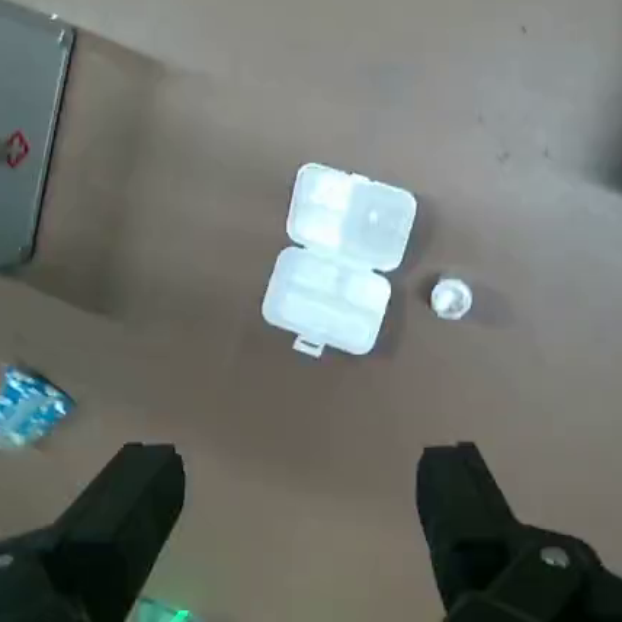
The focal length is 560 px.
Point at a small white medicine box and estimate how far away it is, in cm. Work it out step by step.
Pixel: (350, 223)
Opposite edges: (313, 354), (361, 176)
Size in the image = sqrt((361 - 313)^2 + (354 - 176)^2) = 184 px
Real size ≈ 16.4 cm
Depth = focal length * real size / size in the image = 560 * 16.4 / 184 = 49.9 cm
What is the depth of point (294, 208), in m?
0.509
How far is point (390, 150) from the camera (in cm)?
49.8
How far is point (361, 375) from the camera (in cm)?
54.3
